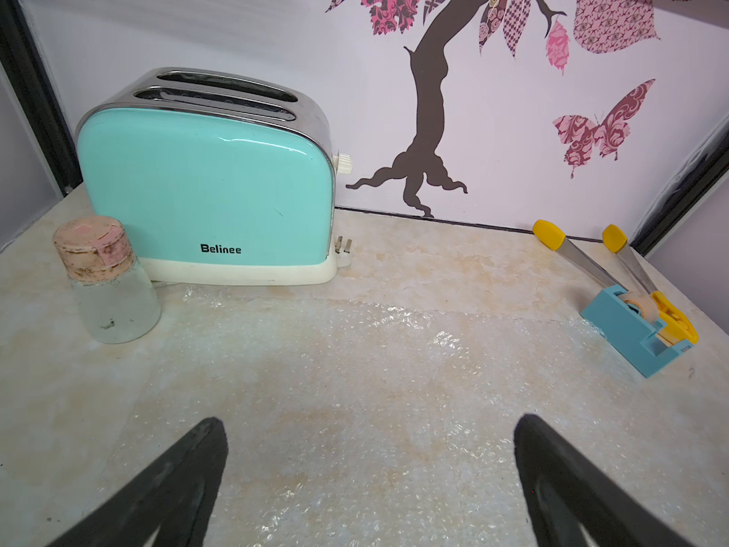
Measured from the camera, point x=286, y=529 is 24 centimeters away.
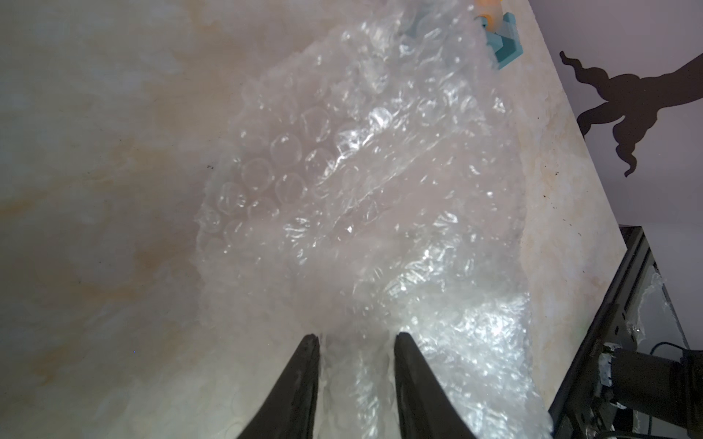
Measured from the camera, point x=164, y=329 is 13 centimeters away.
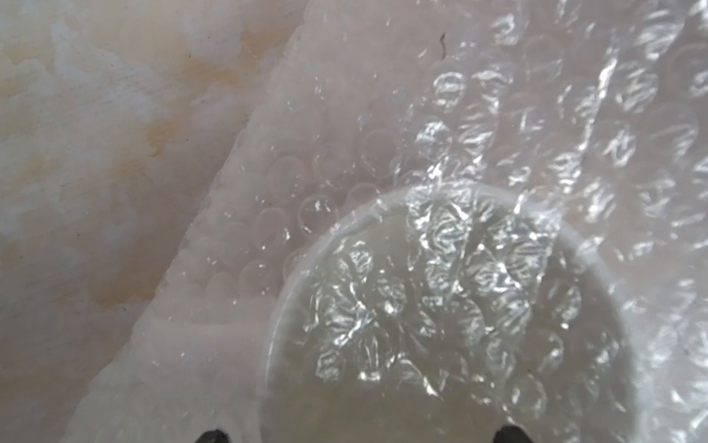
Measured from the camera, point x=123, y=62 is 18 centimeters away.
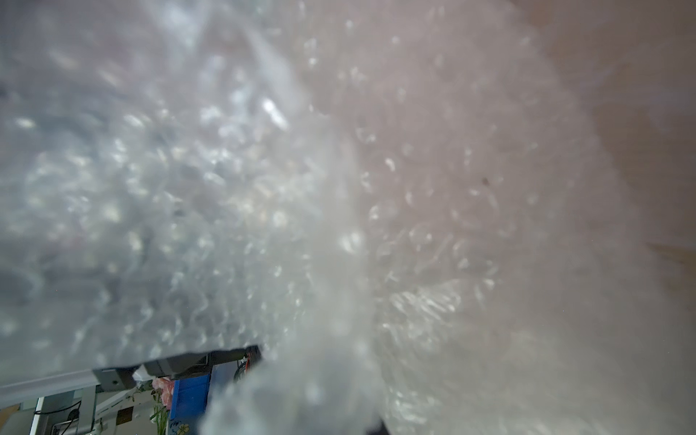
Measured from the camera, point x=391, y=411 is 15 centimeters away.
